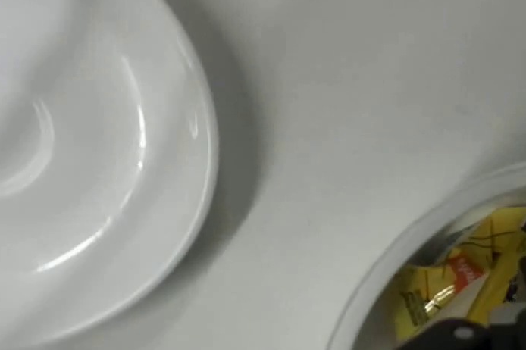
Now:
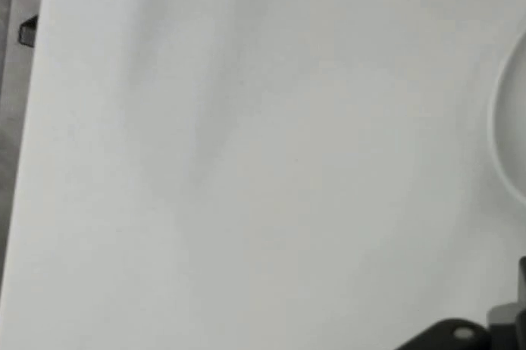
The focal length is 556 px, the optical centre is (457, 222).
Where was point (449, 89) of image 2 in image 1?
out of view
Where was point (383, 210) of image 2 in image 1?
out of view
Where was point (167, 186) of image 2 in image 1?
out of view
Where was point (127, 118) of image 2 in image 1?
out of view
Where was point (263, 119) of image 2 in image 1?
out of view
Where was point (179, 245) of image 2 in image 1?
out of view
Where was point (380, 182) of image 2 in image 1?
out of view
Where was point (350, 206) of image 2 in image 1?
out of view
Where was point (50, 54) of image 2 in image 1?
out of view
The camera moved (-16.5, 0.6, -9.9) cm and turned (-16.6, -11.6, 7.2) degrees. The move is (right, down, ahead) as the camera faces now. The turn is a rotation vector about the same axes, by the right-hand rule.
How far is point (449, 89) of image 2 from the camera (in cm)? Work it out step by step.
Match in image 1: out of view, so can't triangulate
Depth by eye ≈ 24.0 cm
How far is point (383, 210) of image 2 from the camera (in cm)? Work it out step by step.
Match in image 1: out of view, so can't triangulate
Depth by eye ≈ 26.4 cm
